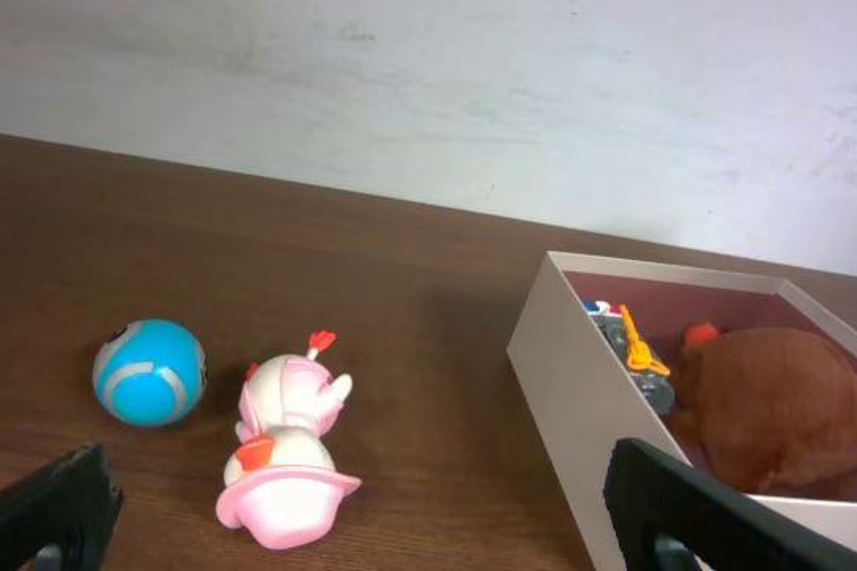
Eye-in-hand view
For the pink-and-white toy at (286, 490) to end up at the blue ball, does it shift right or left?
left
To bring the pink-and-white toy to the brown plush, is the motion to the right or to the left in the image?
right
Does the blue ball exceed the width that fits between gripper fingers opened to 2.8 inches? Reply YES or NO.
NO
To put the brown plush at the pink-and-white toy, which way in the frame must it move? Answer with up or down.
down
